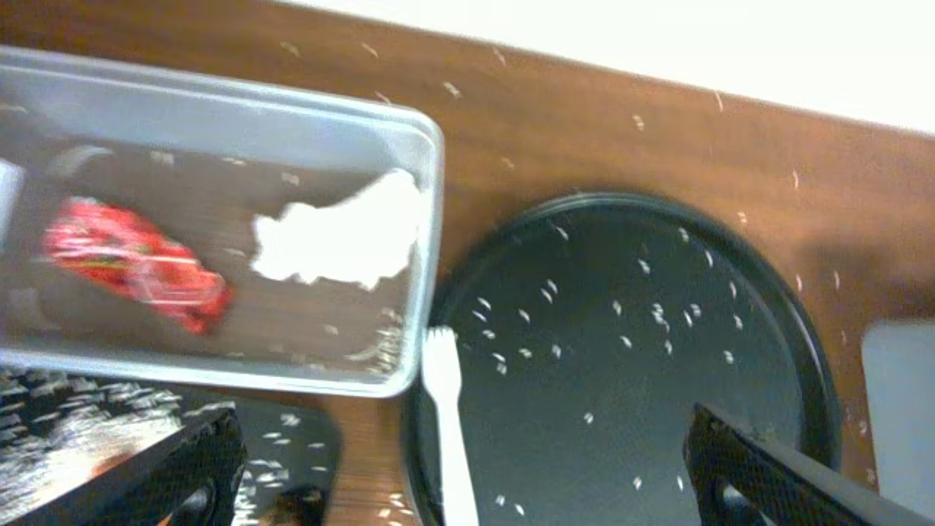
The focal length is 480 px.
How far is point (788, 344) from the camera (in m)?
0.418
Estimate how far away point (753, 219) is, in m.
0.449
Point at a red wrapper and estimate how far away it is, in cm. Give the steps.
Location: (105, 243)
Opposite edges: (57, 219), (227, 304)
Size in pixels = √((227 − 57)² + (304 − 219)²) = 190 px
Actual size ≈ 14.1 cm
Distance = focal length × actual size ÷ size in pixels = 480 × 14.1 ÷ 190 = 35.6 cm
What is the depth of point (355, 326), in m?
0.378
